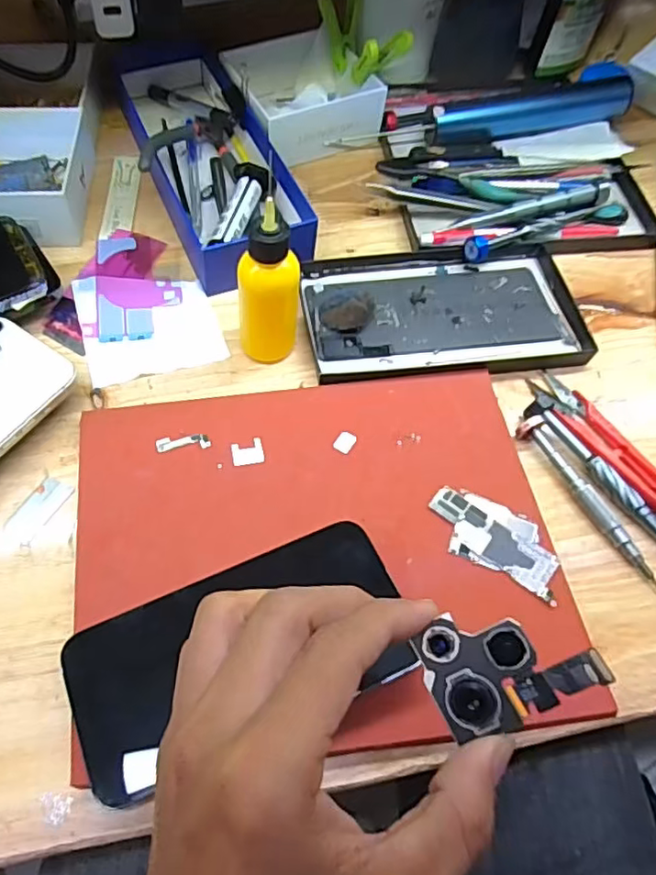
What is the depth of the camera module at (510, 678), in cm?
19.4
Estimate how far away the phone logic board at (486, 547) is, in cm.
31.3
